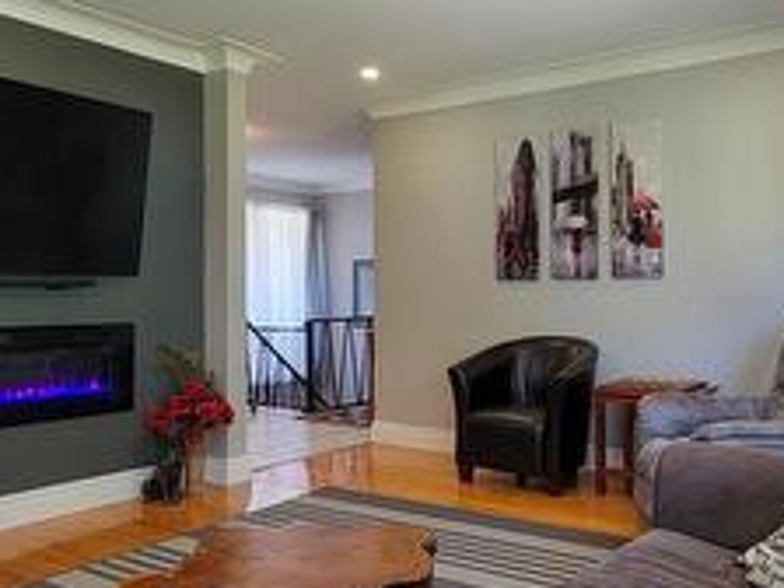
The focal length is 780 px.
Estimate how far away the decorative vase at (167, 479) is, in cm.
407.8
